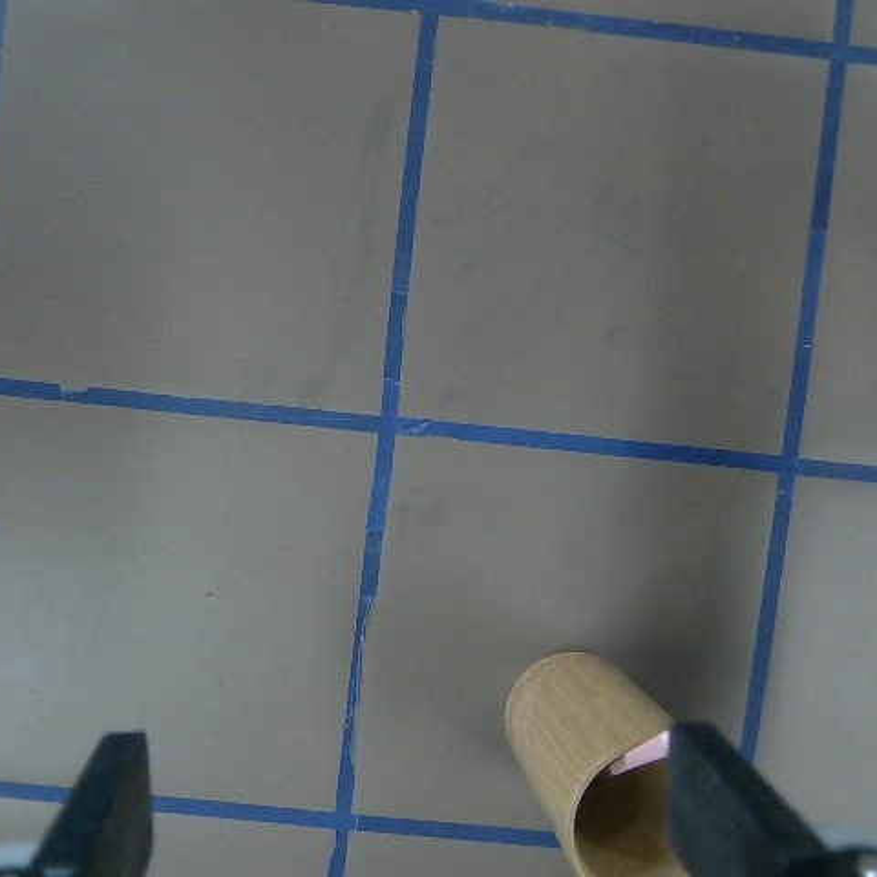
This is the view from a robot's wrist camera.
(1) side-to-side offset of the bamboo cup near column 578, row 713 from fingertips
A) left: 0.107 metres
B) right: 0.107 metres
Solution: B)
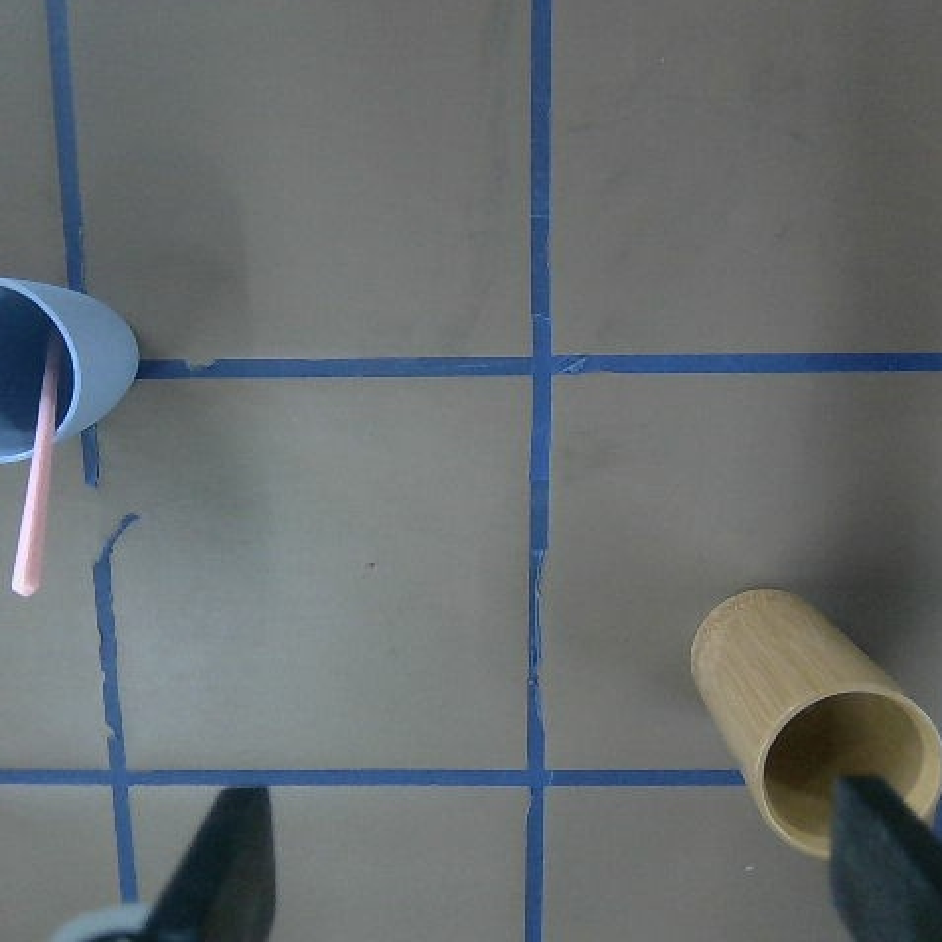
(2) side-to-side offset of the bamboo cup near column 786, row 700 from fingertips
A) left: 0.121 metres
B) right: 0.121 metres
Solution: B)
